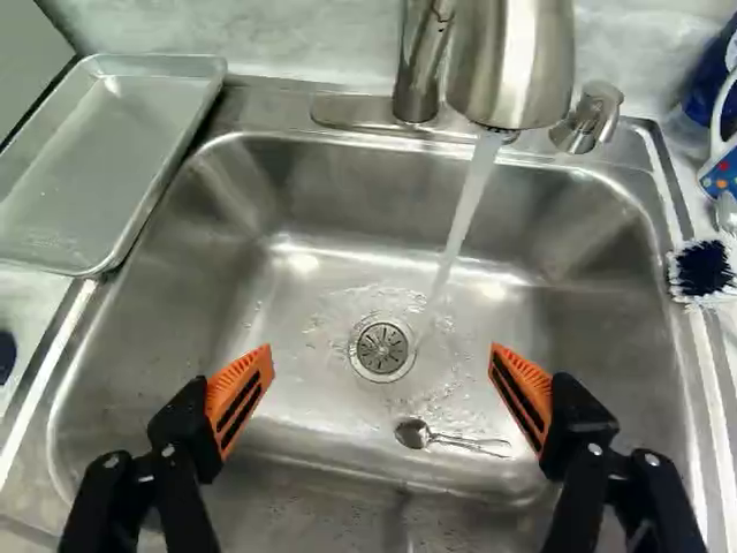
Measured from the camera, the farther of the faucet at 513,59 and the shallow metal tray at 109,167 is the shallow metal tray.
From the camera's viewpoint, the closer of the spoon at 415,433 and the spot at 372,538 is the spot at 372,538.
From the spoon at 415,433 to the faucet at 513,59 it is 16.8 in.
